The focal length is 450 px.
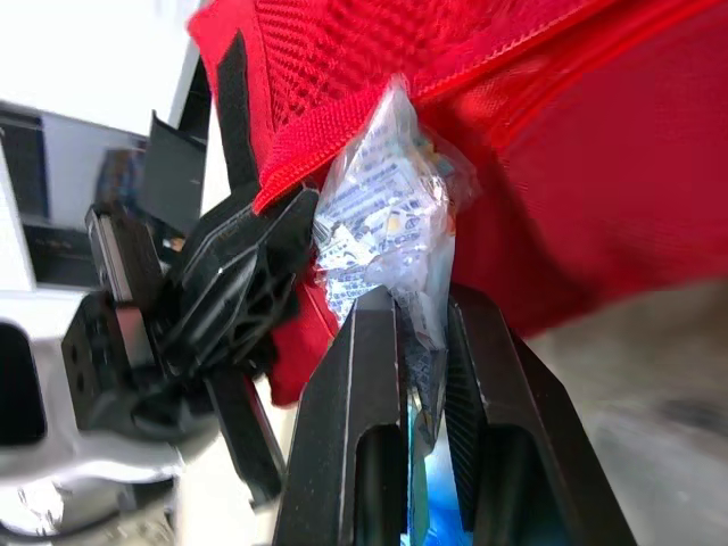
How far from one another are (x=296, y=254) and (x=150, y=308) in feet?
0.181

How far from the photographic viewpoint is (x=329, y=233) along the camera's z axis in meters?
0.100

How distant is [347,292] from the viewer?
3.79 inches

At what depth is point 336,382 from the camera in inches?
2.55

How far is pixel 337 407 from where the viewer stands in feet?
0.201

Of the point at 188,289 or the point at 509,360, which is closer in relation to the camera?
the point at 509,360

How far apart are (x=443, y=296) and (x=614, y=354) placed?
0.049 m

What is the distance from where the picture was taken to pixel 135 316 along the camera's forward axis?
133mm

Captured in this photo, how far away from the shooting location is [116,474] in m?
0.147

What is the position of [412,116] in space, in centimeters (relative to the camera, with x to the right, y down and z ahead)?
(0.9, -3.1, 8.7)

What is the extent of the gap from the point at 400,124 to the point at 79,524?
0.192 metres

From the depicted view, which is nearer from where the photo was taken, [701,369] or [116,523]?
[701,369]

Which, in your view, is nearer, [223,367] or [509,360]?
[509,360]

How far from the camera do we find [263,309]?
4.88 inches

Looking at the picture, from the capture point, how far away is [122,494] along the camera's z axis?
0.162m

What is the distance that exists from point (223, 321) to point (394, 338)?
70 millimetres

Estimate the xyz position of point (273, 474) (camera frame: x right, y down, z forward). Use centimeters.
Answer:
(-2.7, 6.0, 13.2)
